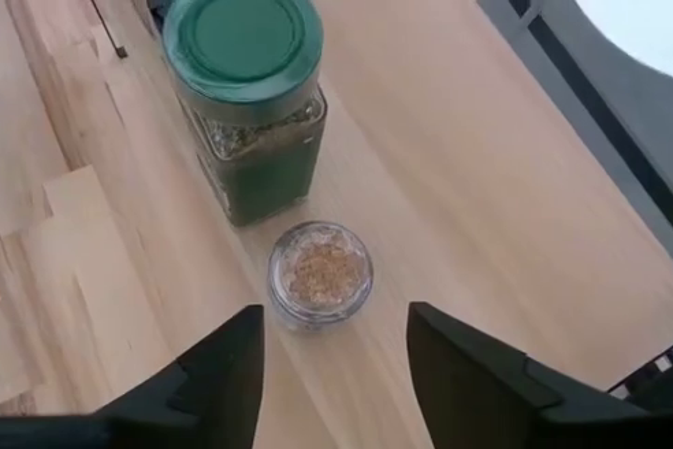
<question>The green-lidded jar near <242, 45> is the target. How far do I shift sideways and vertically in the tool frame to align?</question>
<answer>1.0 inches to the left and 2.6 inches up</answer>
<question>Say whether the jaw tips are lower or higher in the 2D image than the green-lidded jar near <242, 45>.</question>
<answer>lower</answer>
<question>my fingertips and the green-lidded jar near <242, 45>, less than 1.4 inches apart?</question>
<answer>no</answer>
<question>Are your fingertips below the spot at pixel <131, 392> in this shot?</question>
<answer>no</answer>
